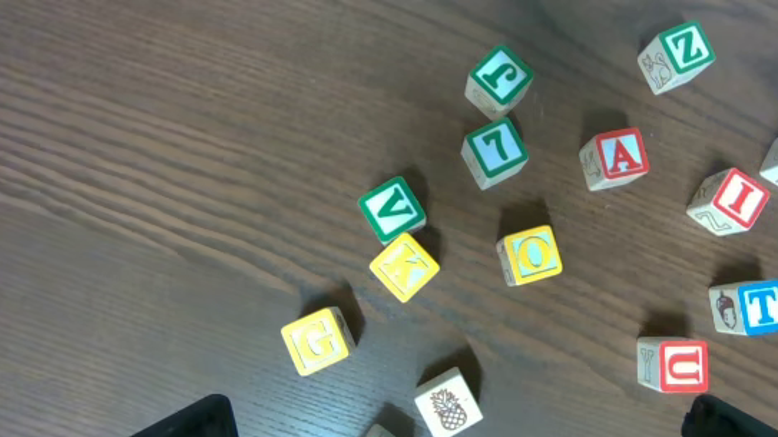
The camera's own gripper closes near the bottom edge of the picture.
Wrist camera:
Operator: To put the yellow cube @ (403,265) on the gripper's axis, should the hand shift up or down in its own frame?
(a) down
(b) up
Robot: a
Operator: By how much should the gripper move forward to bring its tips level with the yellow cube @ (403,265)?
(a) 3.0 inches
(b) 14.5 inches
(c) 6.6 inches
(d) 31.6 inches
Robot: c
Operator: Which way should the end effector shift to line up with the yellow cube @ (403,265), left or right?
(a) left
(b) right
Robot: a
